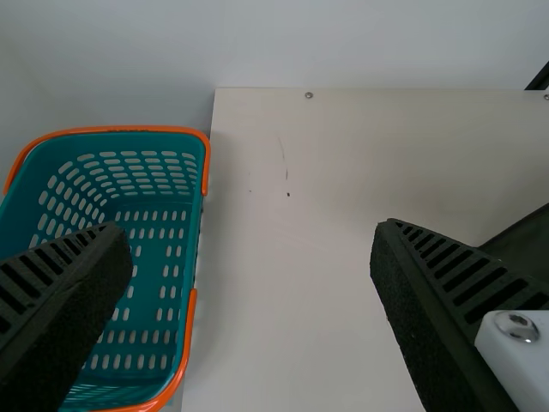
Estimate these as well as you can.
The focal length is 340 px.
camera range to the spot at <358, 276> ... 0.442 m
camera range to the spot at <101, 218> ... 0.622 m
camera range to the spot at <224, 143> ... 0.547 m
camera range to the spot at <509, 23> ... 0.504 m
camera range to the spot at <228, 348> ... 0.399 m
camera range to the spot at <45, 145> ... 0.478 m
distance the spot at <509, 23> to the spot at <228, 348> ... 0.616 m
